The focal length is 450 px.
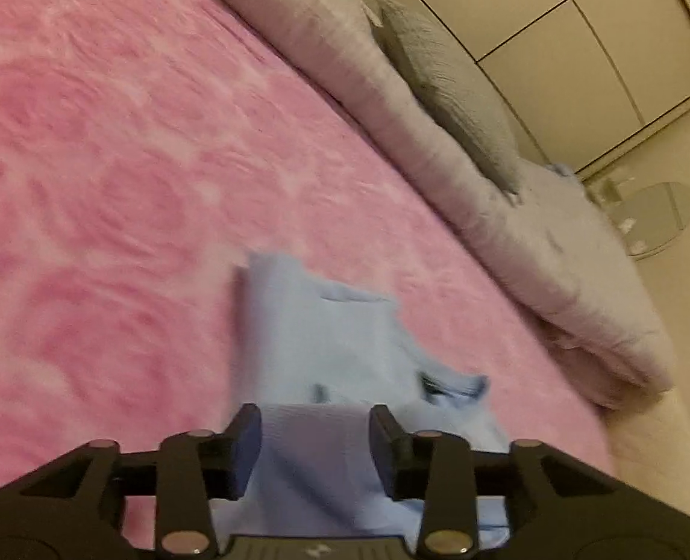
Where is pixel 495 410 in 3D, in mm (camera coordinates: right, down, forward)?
(215, 182, 584)

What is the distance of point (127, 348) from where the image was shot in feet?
0.716

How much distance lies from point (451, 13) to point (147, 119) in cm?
190.7

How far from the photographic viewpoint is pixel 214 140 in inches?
15.54

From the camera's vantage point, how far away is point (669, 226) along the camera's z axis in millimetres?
1579

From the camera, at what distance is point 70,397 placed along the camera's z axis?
17.6cm

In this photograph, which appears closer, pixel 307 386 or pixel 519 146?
pixel 307 386

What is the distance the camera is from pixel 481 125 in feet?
2.613

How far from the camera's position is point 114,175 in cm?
27.6

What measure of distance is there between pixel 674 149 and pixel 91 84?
2.454 metres

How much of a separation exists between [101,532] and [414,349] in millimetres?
407

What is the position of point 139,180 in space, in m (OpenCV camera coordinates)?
(-0.148, -0.074, 0.294)

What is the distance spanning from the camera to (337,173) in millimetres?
562

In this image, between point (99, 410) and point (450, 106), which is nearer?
point (99, 410)

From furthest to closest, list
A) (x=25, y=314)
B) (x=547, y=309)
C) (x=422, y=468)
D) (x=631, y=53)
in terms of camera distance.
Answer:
1. (x=631, y=53)
2. (x=547, y=309)
3. (x=25, y=314)
4. (x=422, y=468)

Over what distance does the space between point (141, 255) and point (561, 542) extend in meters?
0.270

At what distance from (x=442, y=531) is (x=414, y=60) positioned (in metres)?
0.824

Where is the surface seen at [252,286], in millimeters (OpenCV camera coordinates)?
(-63, 4, 302)

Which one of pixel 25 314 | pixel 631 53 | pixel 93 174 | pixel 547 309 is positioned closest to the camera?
pixel 25 314

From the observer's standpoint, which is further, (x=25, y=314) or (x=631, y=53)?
(x=631, y=53)

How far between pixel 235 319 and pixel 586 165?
7.915 feet

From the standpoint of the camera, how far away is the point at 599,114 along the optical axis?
76.71 inches

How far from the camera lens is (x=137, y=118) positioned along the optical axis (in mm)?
325
